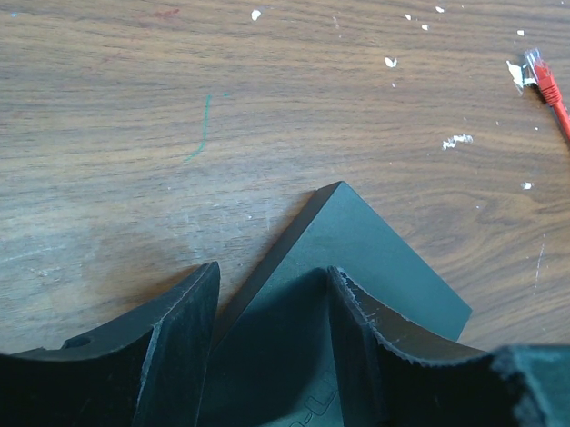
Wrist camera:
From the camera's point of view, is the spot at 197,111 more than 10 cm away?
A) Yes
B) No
A) Yes

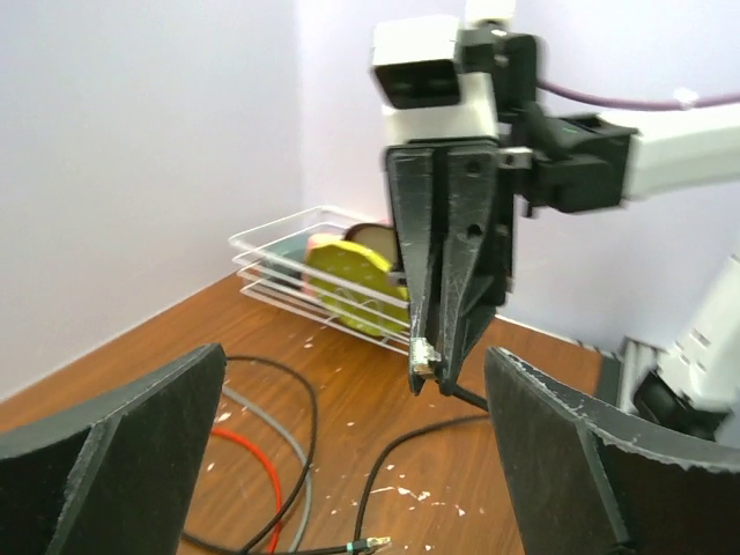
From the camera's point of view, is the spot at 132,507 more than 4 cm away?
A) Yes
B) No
A) Yes

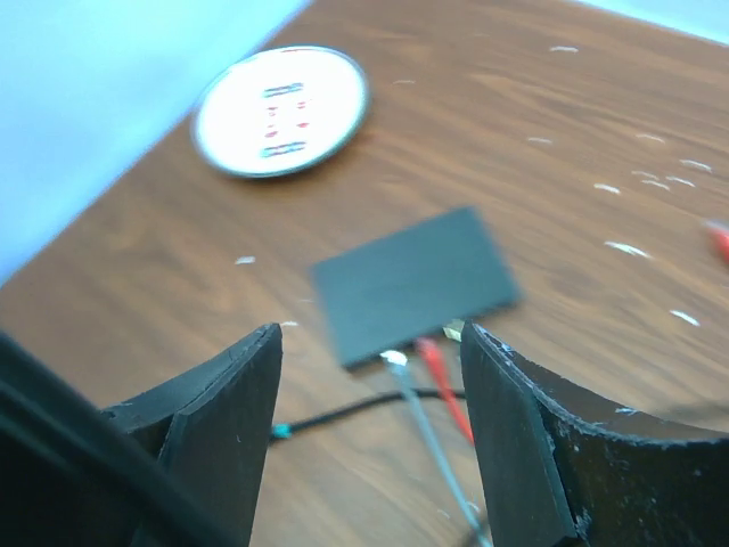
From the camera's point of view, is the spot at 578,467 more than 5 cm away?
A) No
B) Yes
B) Yes

